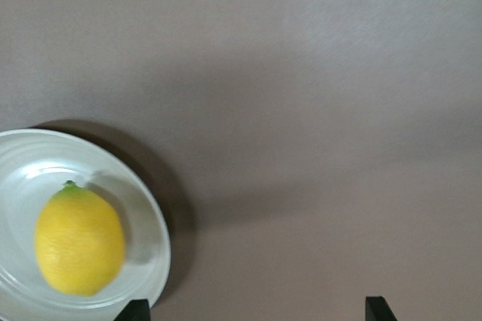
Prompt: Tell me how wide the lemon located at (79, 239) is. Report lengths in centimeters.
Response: 6.9 cm

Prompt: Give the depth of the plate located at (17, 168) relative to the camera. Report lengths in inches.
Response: 11.6 in

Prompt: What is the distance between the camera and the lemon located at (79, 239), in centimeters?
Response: 26.7 cm

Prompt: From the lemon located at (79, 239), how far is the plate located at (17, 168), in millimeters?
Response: 89 mm

